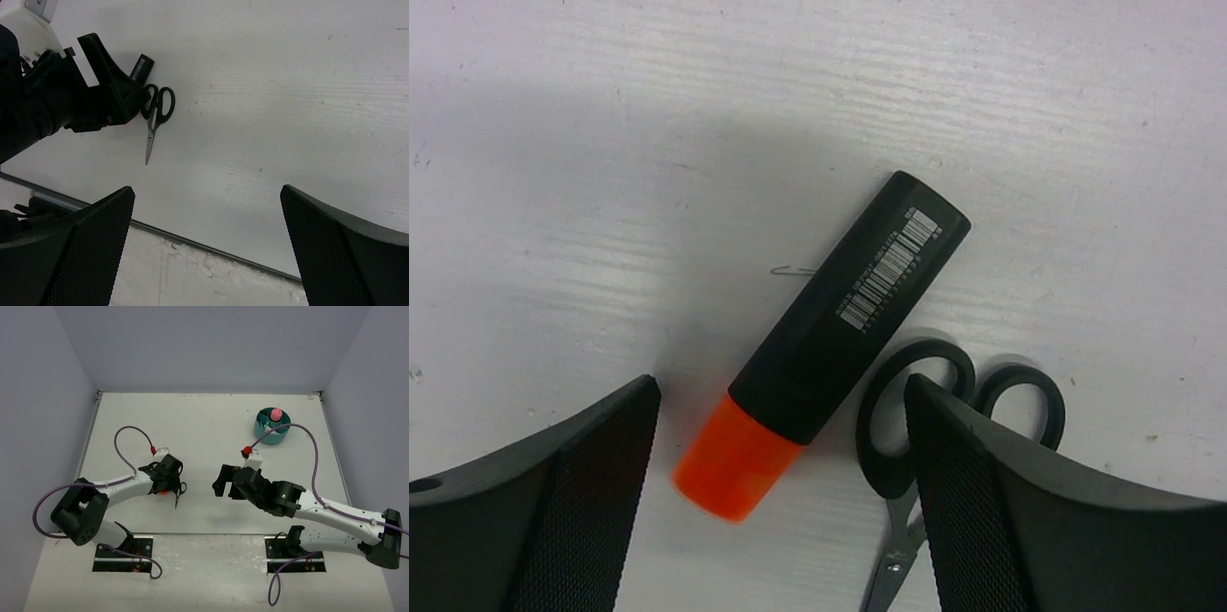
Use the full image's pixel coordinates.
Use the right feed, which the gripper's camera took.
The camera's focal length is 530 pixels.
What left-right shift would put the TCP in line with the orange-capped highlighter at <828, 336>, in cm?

Roughly 1.4 cm to the right.

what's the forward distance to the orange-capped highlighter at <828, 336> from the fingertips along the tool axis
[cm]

0.5 cm.

